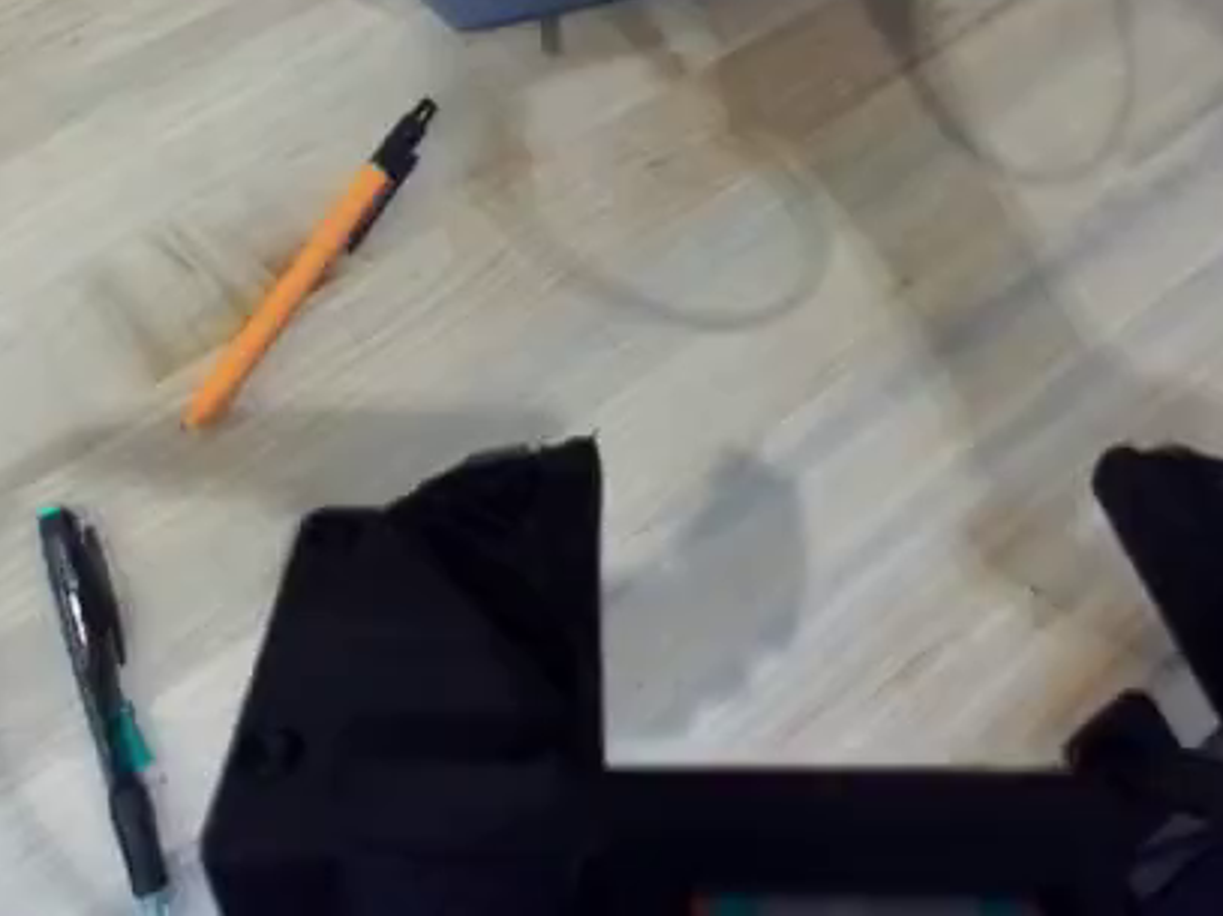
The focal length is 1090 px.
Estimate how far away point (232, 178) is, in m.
0.393
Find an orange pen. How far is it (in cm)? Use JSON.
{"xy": [350, 220], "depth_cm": 39.3}
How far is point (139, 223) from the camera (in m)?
0.383
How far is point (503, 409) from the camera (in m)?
0.410
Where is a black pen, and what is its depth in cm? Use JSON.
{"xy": [67, 542], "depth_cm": 35.8}
